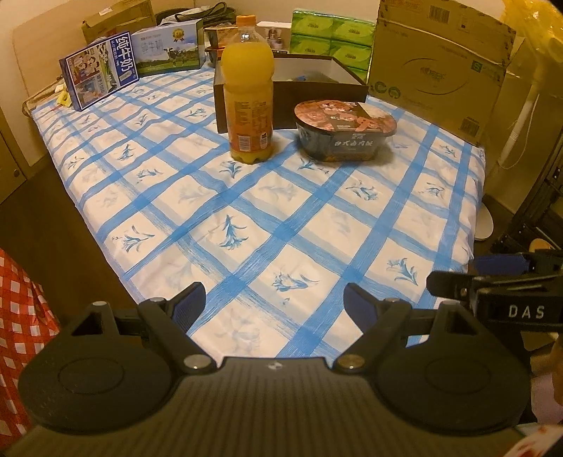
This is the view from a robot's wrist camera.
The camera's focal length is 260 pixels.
distance from the surface at 173,52 to the surface at 338,203? (Unit: cm) 88.6 centimetres.
distance from camera to the surface at 173,52? (Unit: cm) 80.9 centimetres.
Estimate how far from the lens the surface at 85,262 is. (Unit: cm) 88.7 centimetres.
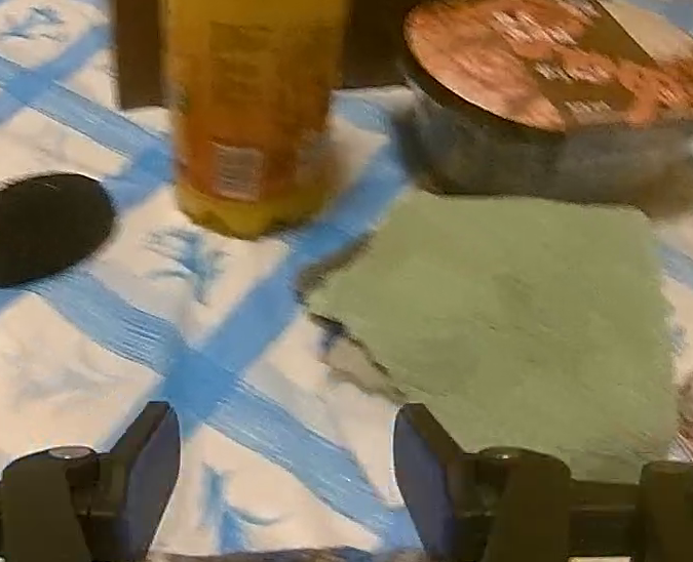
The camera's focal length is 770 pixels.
distance from the surface at 317,125 to the surface at 228,8? (Unit: cm) 8.5 centimetres.
distance from camera to the surface at 636,270? (Unit: cm) 31.5 centimetres.
Estimate how far from the lens the surface at 208,453 is. (Unit: cm) 31.8 centimetres.
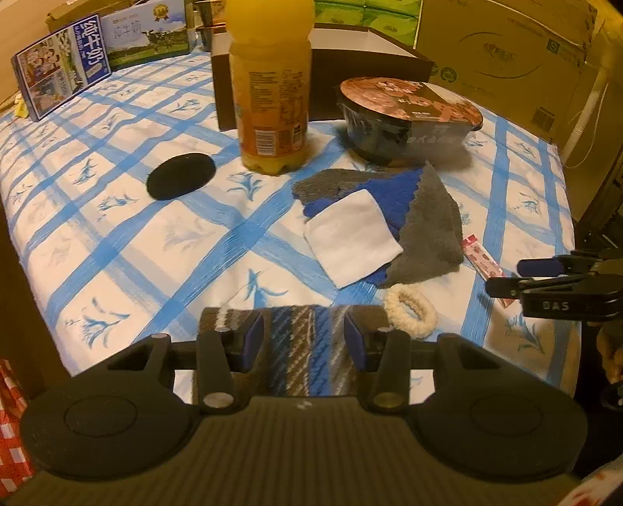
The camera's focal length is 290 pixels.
distance from the surface at 372,155 to the surface at 188,183? (Unit: cm) 22.9 centimetres.
distance from camera to the surface at 372,155? (Unit: cm) 35.1 centimetres.
Estimate how far from the lens the surface at 188,183 is. (Unit: cm) 31.7 centimetres.
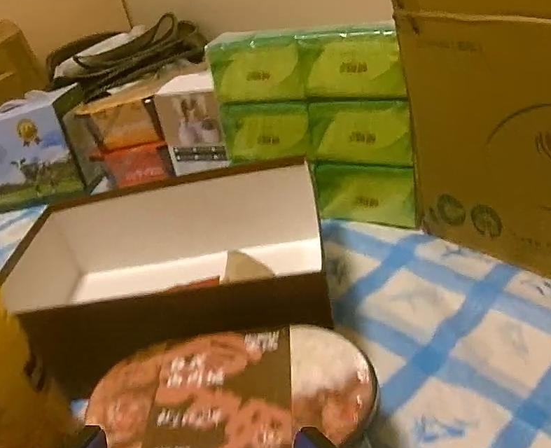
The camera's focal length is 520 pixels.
distance from the surface at 195,331 to the surface at 538,12? (Unit: cm) 41.2 centimetres.
distance from camera to the surface at 412,63? (Unit: cm) 54.1 centimetres.
Estimate how far from the lens the surface at 195,331 is. (Unit: cm) 42.4 centimetres.
